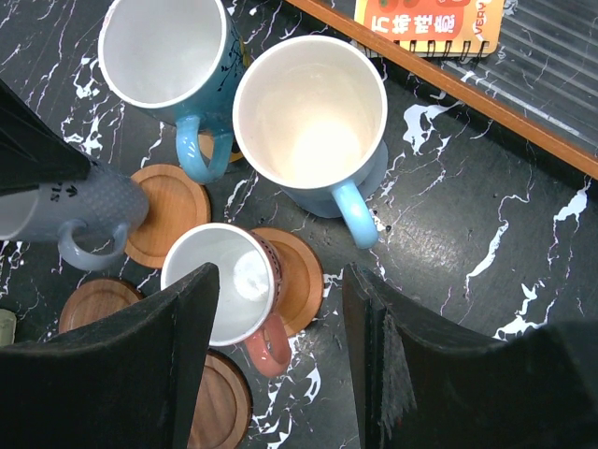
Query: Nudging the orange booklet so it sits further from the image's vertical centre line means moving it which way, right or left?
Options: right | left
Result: right
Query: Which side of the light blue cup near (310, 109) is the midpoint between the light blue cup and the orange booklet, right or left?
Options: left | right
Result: right
